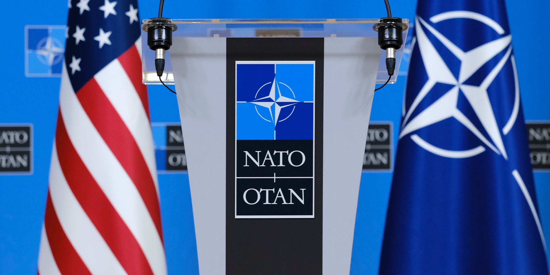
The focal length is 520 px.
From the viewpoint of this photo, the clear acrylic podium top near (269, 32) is 118 cm away.
